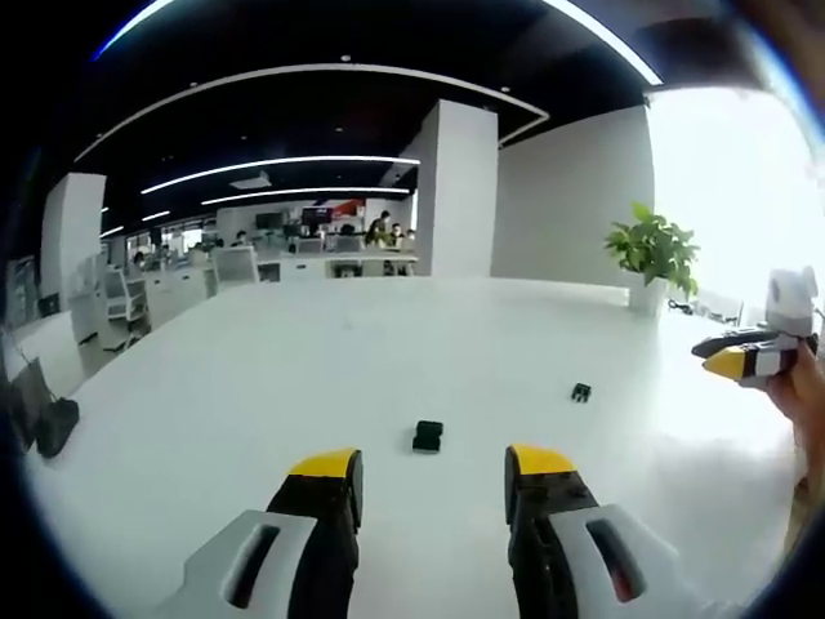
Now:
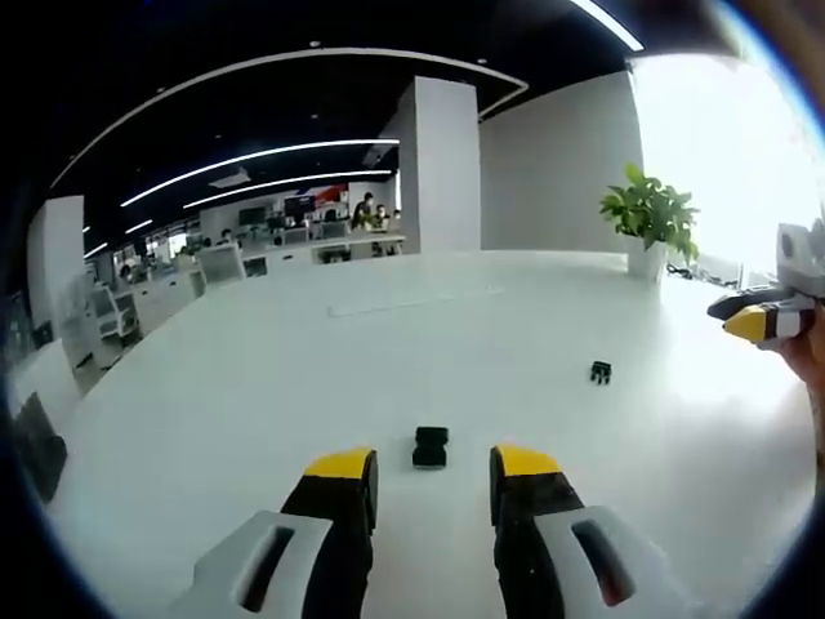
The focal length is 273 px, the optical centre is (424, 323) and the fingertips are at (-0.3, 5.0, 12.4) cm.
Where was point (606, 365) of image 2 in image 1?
[586, 387]
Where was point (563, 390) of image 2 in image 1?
[546, 404]
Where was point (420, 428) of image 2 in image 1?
[421, 422]
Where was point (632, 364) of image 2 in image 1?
[615, 389]
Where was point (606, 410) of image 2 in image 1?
[583, 427]
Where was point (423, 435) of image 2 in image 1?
[422, 427]
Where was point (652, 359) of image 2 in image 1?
[635, 386]
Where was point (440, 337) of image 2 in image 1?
[443, 351]
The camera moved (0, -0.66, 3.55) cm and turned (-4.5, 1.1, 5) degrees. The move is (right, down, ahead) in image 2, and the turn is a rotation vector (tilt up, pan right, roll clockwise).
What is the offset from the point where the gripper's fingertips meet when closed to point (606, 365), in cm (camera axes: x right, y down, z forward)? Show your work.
Same point in image 1: (586, 387)
Lens distortion: too large to triangulate
Depth ≈ 20.8 cm
Right of the camera ≈ 16.7 cm
Down from the camera ≈ 3.9 cm
Offset = (right, down, depth) - fingertips = (16.7, 3.9, 20.8) - (-0.3, 5.0, 12.4) = (17.0, -1.1, 8.4) cm
If I closed now, would that point be between the fingertips? no
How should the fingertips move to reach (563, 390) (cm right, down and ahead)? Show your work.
Same point in image 1: (546, 404)
Lens distortion: too large to triangulate
Depth ≈ 19.4 cm
Right of the camera ≈ 11.2 cm
Down from the camera ≈ 5.3 cm
Offset = (right, down, depth) - fingertips = (11.2, 5.3, 19.4) - (-0.3, 5.0, 12.4) = (11.5, 0.3, 7.0) cm
If I closed now, would that point be between the fingertips? no
